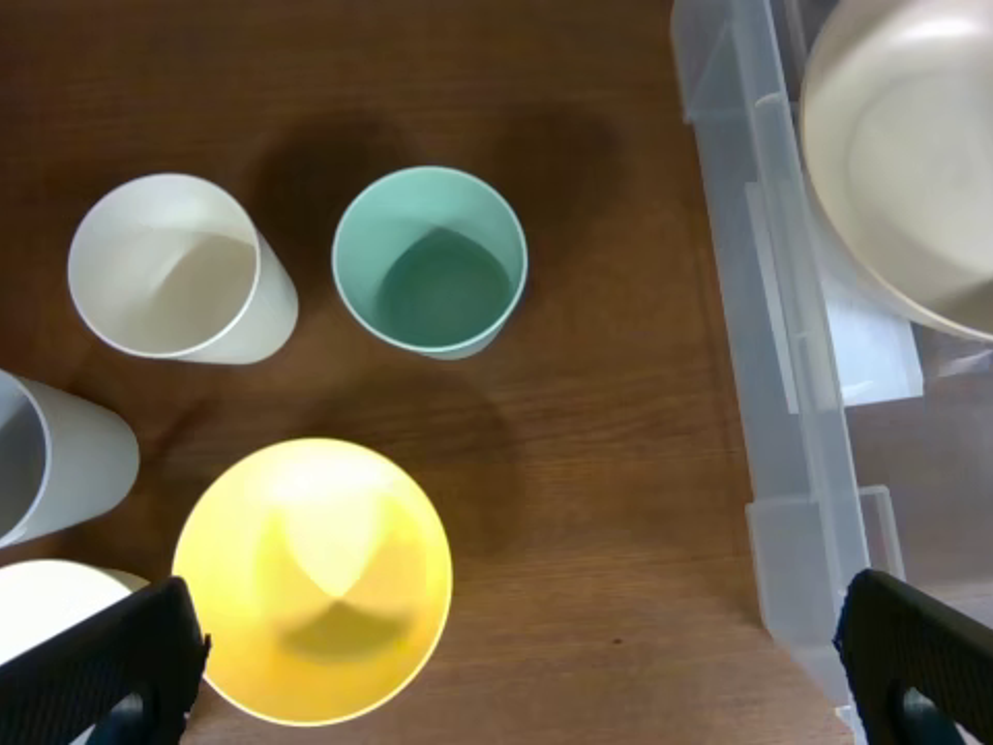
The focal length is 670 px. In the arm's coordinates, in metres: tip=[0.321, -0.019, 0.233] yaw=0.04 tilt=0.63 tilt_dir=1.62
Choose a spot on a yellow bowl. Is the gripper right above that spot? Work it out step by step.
Yellow bowl: pixel (311, 549)
Spot straight below the gripper: (528, 524)
Offset right in the image: about -0.107 m
Offset up in the image: about -0.013 m
Image right, in the arm's axes = (cos(yaw), sin(yaw)) = (cos(0.04), sin(0.04)) = (0.999, 0.040)
Image up, in the arm's axes = (-sin(yaw), cos(yaw)) = (-0.040, 0.999)
Move = offset right * image right + offset up * image up = -0.107 * (0.999, 0.040) + (-0.013) * (-0.040, 0.999) = (-0.106, -0.017) m
Goal = tip + move = (0.321, -0.019) + (-0.106, -0.017) = (0.215, -0.036) m
Length of the move = sqrt((-0.106)^2 + (-0.017)^2) = 0.107 m
Lined up (within 0.02 m)? 0.107 >= 0.02, so no
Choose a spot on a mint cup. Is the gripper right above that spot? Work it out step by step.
Mint cup: pixel (431, 261)
Spot straight below the gripper: (528, 524)
Offset right in the image: about -0.052 m
Offset up in the image: about 0.134 m
Image right, in the arm's axes = (cos(yaw), sin(yaw)) = (cos(0.04), sin(0.04)) = (0.999, 0.040)
Image up, in the arm's axes = (-sin(yaw), cos(yaw)) = (-0.040, 0.999)
Move = offset right * image right + offset up * image up = -0.052 * (0.999, 0.040) + 0.134 * (-0.040, 0.999) = (-0.057, 0.132) m
Goal = tip + move = (0.321, -0.019) + (-0.057, 0.132) = (0.264, 0.113) m
Length of the move = sqrt((-0.057)^2 + 0.132^2) = 0.144 m
Lined up (within 0.02 m)? 0.144 >= 0.02, so no
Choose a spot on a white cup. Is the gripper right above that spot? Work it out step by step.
White cup: pixel (183, 290)
Spot straight below the gripper: (528, 524)
Offset right in the image: about -0.172 m
Offset up in the image: about 0.113 m
Image right, in the arm's axes = (cos(yaw), sin(yaw)) = (cos(0.04), sin(0.04)) = (0.999, 0.040)
Image up, in the arm's axes = (-sin(yaw), cos(yaw)) = (-0.040, 0.999)
Move = offset right * image right + offset up * image up = -0.172 * (0.999, 0.040) + 0.113 * (-0.040, 0.999) = (-0.176, 0.106) m
Goal = tip + move = (0.321, -0.019) + (-0.176, 0.106) = (0.145, 0.087) m
Length of the move = sqrt((-0.176)^2 + 0.106^2) = 0.205 m
Lined up (within 0.02 m)? 0.205 >= 0.02, so no
